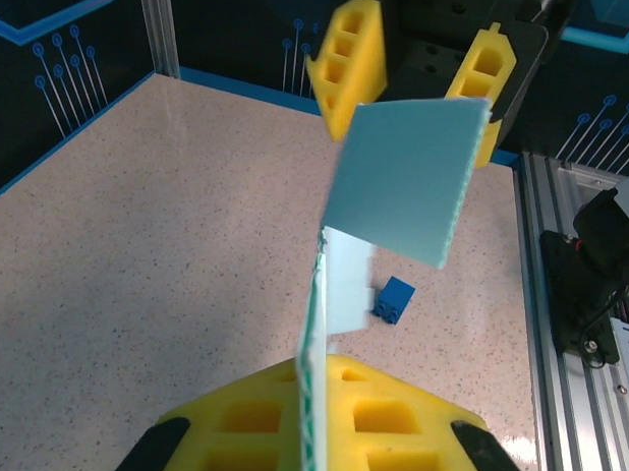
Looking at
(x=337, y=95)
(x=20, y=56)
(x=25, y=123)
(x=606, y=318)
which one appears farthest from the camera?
(x=25, y=123)

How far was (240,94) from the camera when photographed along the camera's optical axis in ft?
2.547

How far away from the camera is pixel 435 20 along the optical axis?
0.194m

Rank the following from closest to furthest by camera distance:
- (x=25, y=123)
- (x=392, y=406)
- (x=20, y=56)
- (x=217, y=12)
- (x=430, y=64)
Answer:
(x=392, y=406)
(x=430, y=64)
(x=20, y=56)
(x=25, y=123)
(x=217, y=12)

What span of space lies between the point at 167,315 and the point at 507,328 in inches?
15.75

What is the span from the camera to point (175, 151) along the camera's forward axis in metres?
0.626

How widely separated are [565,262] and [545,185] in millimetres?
208

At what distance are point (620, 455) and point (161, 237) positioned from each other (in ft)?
1.835

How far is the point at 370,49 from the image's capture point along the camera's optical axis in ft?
0.619

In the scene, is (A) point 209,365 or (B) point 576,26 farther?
(B) point 576,26

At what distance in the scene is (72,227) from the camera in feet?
1.653

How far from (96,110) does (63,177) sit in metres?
0.186

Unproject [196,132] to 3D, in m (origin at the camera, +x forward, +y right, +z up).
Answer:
(0.665, -0.198, 0.174)

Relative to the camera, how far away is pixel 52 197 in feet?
1.745

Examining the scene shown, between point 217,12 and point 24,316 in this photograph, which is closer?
point 24,316

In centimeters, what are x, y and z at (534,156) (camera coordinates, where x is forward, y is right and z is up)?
(73.1, 41.0, 14.8)

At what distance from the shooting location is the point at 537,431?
1.317ft

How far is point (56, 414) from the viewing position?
36.1 cm

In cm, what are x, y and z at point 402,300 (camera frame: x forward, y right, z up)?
(45.1, 10.0, -7.4)

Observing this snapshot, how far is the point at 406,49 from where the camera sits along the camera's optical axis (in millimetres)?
220

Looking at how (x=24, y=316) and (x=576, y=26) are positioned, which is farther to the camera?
(x=576, y=26)

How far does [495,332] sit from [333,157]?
14.26 inches

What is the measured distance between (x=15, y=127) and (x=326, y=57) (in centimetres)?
56.2
